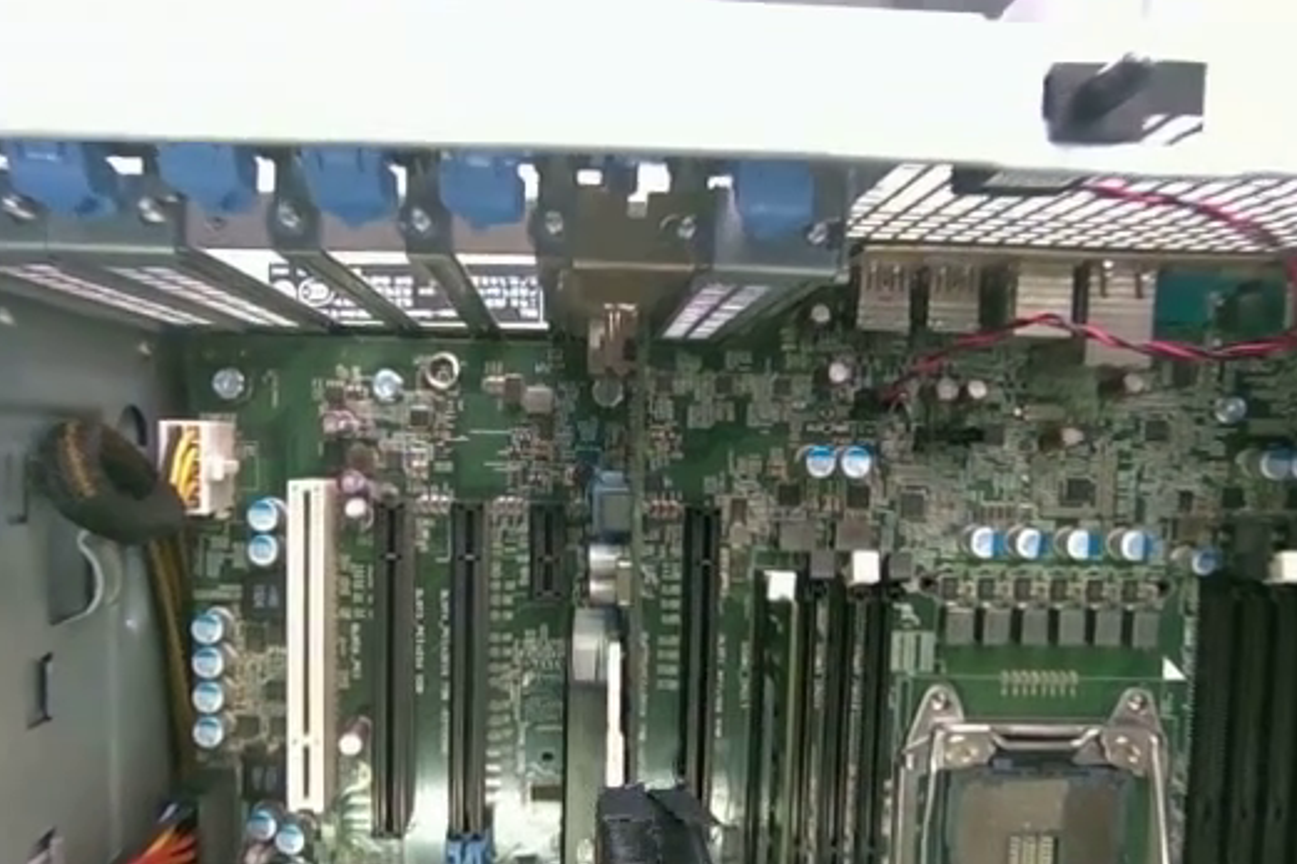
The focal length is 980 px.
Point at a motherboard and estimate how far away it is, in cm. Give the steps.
Position in the image: (840, 573)
Opposite edges: (194, 640), (1195, 633)
Apparent size = sqrt((1195 - 194)**2 + (640 - 633)**2) = 1001 px
True size ~ 27.1 cm
Distance = focal length * true size / apparent size = 980 * 27.1 / 1001 = 26.5 cm
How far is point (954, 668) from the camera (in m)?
0.268
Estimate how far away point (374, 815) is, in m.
0.261
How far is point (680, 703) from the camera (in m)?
0.265
